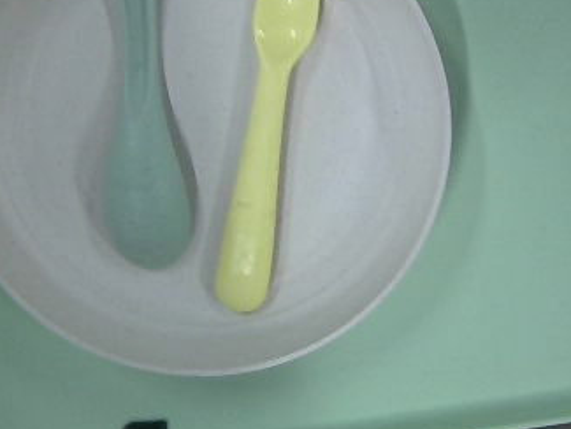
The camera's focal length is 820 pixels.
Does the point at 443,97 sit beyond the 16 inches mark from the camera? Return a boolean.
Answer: False
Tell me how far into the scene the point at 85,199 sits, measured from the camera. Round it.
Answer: 35 centimetres
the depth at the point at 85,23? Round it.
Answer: 33 centimetres
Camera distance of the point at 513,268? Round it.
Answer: 34 centimetres
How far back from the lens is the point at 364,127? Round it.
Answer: 33 centimetres
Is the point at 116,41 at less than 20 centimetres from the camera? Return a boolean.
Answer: False
